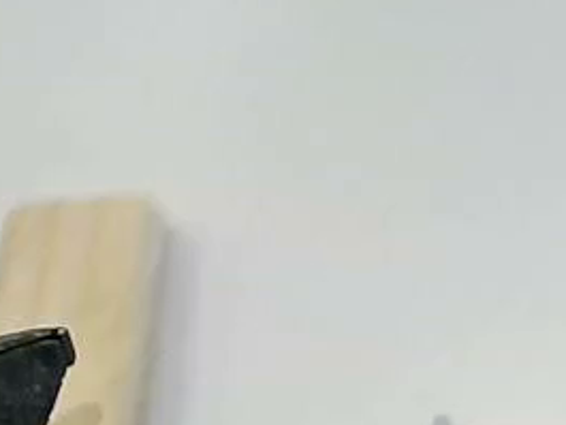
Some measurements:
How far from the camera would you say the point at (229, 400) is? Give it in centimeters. 17.1 cm.
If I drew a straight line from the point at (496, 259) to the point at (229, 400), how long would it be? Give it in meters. Just about 0.086 m.
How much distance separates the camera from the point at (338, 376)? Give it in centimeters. It's about 17.1 cm away.
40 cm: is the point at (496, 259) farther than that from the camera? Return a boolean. False
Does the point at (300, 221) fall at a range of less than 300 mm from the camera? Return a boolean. True
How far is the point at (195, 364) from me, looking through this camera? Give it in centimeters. Roughly 17.5 cm from the viewpoint.
